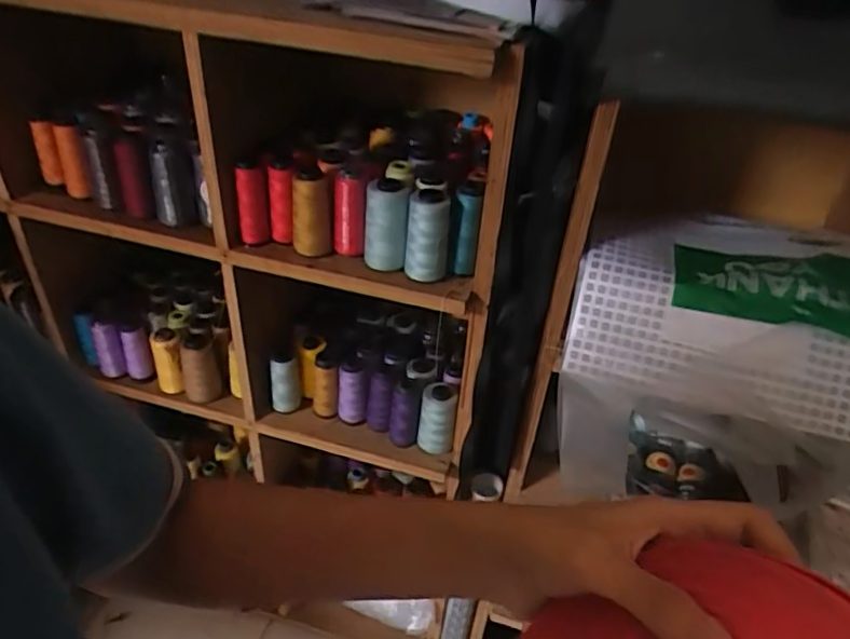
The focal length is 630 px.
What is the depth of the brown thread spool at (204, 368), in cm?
103.6
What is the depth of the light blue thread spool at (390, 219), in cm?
78.0
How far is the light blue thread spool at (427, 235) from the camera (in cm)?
77.2
